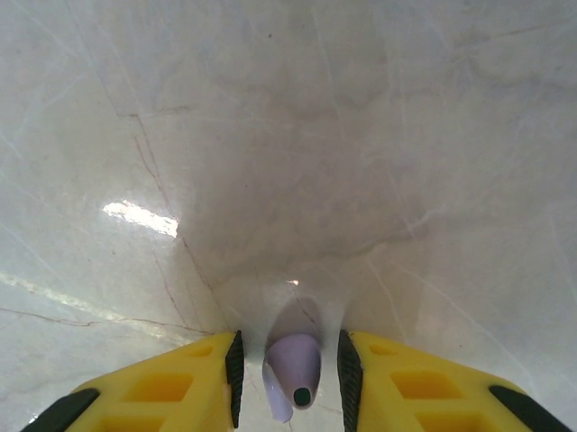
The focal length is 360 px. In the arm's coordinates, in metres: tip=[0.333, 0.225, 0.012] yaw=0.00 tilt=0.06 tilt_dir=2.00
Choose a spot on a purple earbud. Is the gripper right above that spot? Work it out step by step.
Purple earbud: at (292, 361)
Going straight down, the gripper lands at: (289, 350)
Offset right in the picture ≈ 0.001 m
Offset up in the picture ≈ 0.003 m
Picture right, in the arm's axes = (cos(yaw), sin(yaw)) = (cos(0.00), sin(0.00)) = (1.000, 0.000)
Picture up, in the arm's axes = (-sin(yaw), cos(yaw)) = (0.000, 1.000)
Move = offset right · picture right + offset up · picture up = 0.001 · (1.000, 0.000) + 0.003 · (0.000, 1.000) = (0.001, 0.003) m
Target = tip + move = (0.333, 0.225) + (0.001, 0.003) = (0.334, 0.228) m
Length of the move = √(0.001² + 0.003²) = 0.003 m
Lined up (within 0.02 m)? 0.003 < 0.02, so yes
